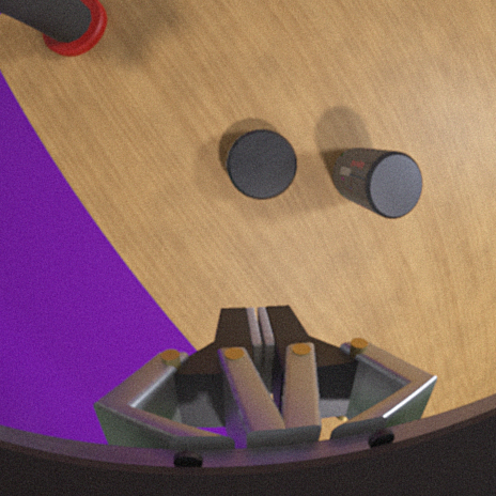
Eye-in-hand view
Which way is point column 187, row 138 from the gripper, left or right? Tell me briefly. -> My answer: left.
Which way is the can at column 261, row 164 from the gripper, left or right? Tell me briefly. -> My answer: right.
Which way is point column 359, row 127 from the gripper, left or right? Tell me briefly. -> My answer: right.
